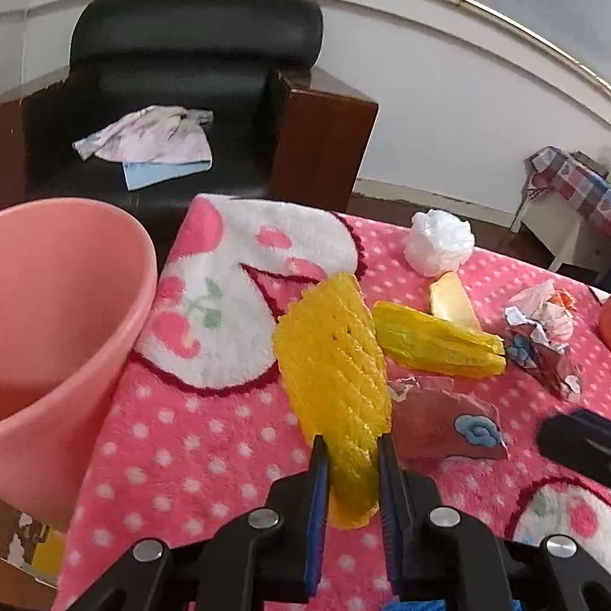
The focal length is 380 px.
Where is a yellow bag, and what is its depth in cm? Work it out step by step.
Location: (420, 341)
Opposite edges: (428, 371), (444, 320)
Span in the image = sqrt((444 - 428)^2 + (371 - 320)^2) = 53 px
Real span: about 3.5 cm
Distance = focal length * real span / span in the image = 380 * 3.5 / 53 = 25.1 cm
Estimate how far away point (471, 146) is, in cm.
149.1
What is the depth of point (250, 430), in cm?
19.0
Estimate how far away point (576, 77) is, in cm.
118.3
